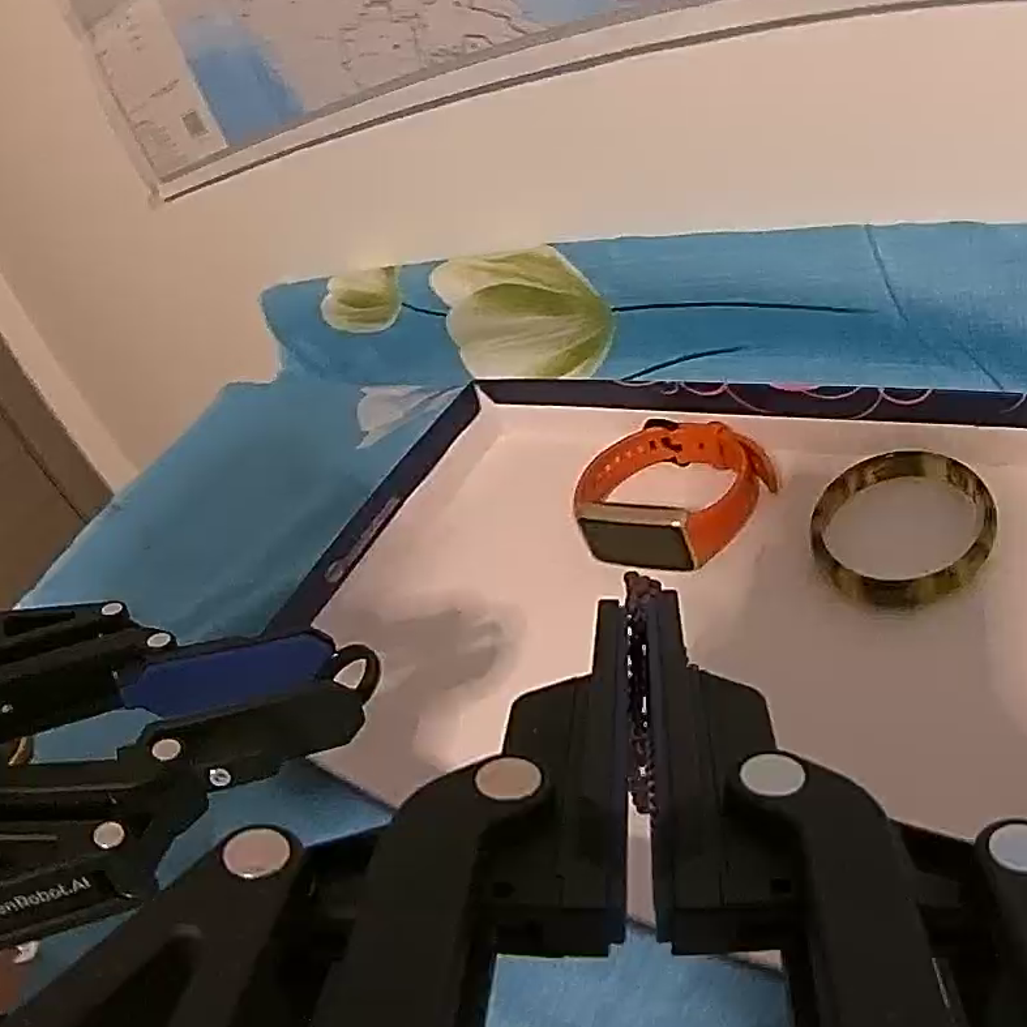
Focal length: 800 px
Does a 2 inches opening suffice to grasp the orange smartwatch across its width?

No.

